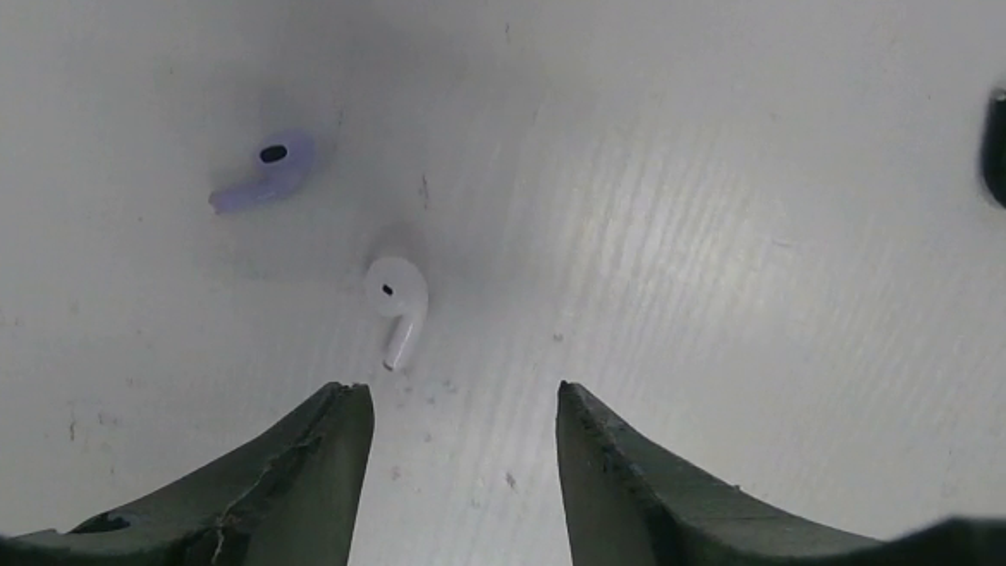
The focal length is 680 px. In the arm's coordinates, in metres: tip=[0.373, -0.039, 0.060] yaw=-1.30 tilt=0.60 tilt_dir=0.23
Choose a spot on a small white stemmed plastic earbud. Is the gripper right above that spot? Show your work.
Small white stemmed plastic earbud: pixel (396, 295)
Going straight down, the gripper lands at: (454, 337)
Error right in the image: about -0.016 m
Error up in the image: about 0.013 m
Image right, in the arm's axes = (cos(yaw), sin(yaw)) = (cos(-1.30), sin(-1.30)) = (0.267, -0.964)
Image up, in the arm's axes = (-sin(yaw), cos(yaw)) = (0.964, 0.267)
Move = error right * image right + error up * image up = -0.016 * (0.267, -0.964) + 0.013 * (0.964, 0.267) = (0.008, 0.019) m
Target = tip + move = (0.373, -0.039) + (0.008, 0.019) = (0.381, -0.020) m
Distance to move = sqrt(0.008^2 + 0.019^2) = 0.021 m
Lined up (within 0.02 m)? 0.021 >= 0.02, so no
